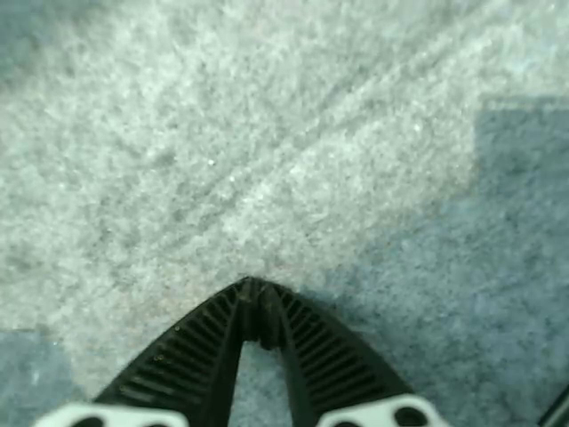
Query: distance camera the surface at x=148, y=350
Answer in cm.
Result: 9.0 centimetres
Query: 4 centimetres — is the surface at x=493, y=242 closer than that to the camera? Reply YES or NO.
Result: NO
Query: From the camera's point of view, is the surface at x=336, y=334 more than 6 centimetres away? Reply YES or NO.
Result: YES
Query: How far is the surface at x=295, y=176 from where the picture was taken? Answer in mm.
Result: 105 millimetres
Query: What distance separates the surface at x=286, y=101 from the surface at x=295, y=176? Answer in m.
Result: 0.019 metres
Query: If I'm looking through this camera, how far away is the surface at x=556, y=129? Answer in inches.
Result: 3.9 inches
